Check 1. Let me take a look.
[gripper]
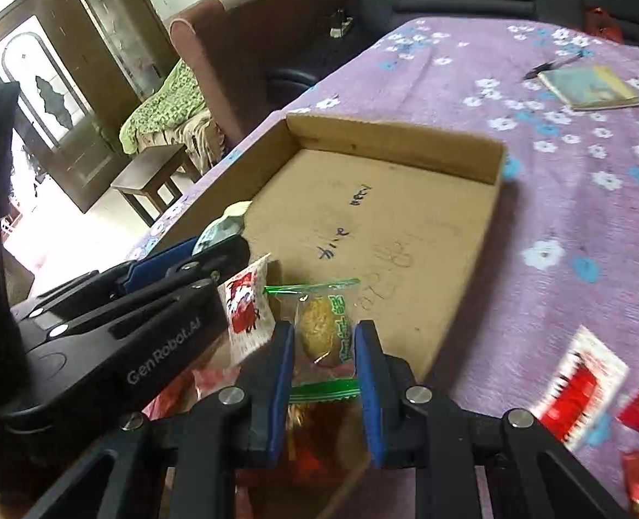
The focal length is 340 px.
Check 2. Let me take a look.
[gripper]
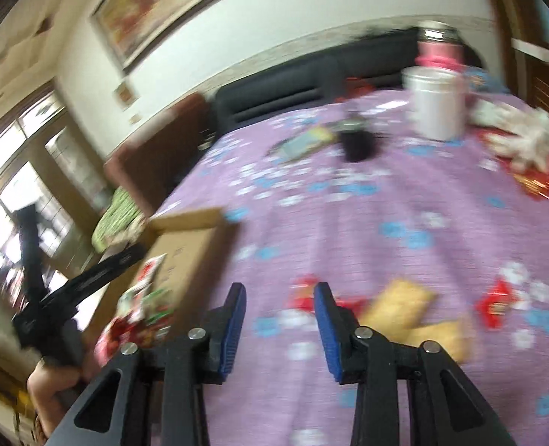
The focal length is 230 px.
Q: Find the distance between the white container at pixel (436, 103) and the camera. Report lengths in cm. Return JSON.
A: {"value_cm": 23.9}
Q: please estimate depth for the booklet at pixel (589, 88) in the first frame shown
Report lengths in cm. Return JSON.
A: {"value_cm": 23.8}
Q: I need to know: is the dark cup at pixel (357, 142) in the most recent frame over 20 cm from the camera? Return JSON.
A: {"value": true}
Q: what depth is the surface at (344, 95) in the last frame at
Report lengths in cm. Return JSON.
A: {"value_cm": 113.8}
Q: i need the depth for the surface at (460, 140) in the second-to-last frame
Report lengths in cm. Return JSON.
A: {"value_cm": 20.7}
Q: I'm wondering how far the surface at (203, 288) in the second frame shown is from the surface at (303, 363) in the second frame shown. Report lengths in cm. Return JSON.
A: {"value_cm": 15.4}
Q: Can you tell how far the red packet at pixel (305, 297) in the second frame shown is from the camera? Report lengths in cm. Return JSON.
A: {"value_cm": 20.3}
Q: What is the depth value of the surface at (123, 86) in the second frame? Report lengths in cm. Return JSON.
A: {"value_cm": 174.6}
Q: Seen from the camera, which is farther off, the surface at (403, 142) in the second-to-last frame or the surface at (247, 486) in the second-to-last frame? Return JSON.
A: {"value": "surface at (403, 142) in the second-to-last frame"}
